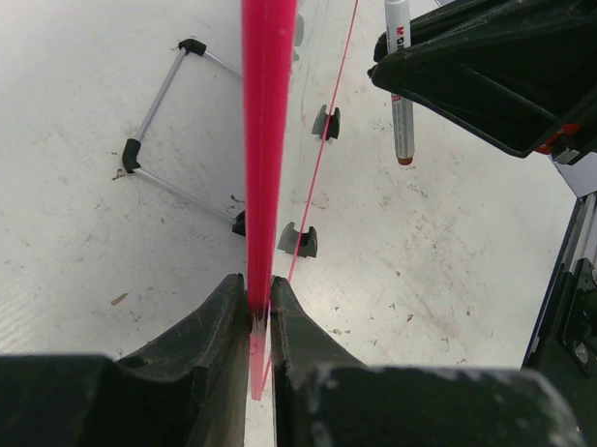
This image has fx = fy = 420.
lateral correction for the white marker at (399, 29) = right
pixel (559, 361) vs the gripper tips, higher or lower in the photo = lower
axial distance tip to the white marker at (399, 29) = 4.2 in
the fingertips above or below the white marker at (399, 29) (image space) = below
